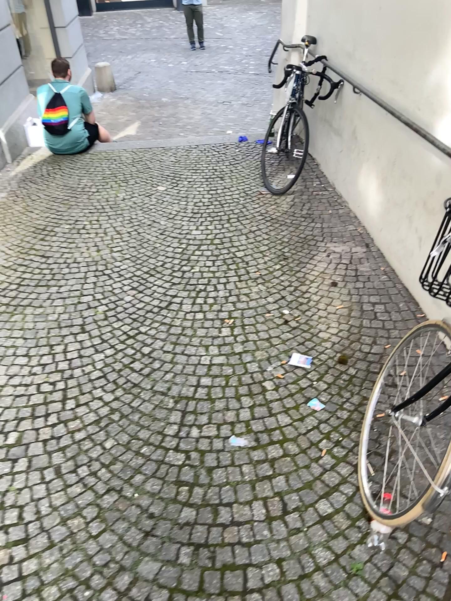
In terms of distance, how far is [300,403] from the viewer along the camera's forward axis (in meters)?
2.13

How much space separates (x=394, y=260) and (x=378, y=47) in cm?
125

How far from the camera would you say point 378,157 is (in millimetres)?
3018

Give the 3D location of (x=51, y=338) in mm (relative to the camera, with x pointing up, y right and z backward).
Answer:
(-227, -889, -2572)

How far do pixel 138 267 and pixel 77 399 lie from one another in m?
1.14

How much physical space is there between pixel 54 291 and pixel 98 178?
1.87m

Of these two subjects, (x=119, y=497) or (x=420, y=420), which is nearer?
(x=119, y=497)

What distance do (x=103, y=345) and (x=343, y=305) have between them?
1283 millimetres

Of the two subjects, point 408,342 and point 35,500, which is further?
point 408,342

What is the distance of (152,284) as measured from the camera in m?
2.99

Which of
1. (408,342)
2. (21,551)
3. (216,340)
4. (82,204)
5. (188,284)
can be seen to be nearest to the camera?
(21,551)

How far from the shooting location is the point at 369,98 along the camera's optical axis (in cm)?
309

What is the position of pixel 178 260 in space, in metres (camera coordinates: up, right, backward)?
(0.22, -0.30, -3.22)

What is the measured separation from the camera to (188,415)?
212cm

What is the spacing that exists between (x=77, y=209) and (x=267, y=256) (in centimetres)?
167

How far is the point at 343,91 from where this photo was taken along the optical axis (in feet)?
11.8

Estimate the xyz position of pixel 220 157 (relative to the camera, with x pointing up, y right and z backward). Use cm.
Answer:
(131, -4, -480)

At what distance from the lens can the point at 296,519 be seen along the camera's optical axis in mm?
1694

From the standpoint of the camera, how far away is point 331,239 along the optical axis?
3336mm

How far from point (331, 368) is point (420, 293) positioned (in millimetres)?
624

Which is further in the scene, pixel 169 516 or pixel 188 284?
pixel 188 284

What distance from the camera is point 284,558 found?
5.19 ft

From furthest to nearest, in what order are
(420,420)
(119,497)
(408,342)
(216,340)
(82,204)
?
1. (82,204)
2. (216,340)
3. (408,342)
4. (420,420)
5. (119,497)
